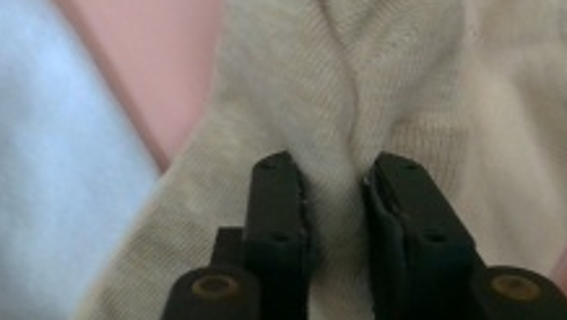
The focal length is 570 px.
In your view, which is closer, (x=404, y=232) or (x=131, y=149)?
(x=404, y=232)

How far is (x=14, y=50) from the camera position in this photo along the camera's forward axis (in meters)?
0.110

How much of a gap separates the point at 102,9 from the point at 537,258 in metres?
0.107

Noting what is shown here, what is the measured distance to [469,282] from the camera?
7.1 cm

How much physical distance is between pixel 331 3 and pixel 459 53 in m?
0.026

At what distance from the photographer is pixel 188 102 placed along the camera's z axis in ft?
0.388

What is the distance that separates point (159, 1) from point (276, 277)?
7.0 centimetres

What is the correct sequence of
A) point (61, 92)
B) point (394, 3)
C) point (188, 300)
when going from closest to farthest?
1. point (188, 300)
2. point (394, 3)
3. point (61, 92)

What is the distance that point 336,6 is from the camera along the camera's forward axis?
3.68 inches

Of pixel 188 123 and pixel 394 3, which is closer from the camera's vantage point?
pixel 394 3

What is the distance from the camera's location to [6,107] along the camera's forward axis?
11.1 centimetres

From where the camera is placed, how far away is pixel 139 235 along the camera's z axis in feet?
0.314

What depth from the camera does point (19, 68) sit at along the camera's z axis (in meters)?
0.111

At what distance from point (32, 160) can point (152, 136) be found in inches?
0.95

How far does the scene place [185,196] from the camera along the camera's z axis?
0.098m

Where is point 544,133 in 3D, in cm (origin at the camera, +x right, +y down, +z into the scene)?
(5.5, -0.5, 11.8)

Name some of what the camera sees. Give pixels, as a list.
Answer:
- beige knit cloth [347,66]

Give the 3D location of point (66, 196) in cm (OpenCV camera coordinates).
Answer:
(-4.5, 0.8, 11.7)
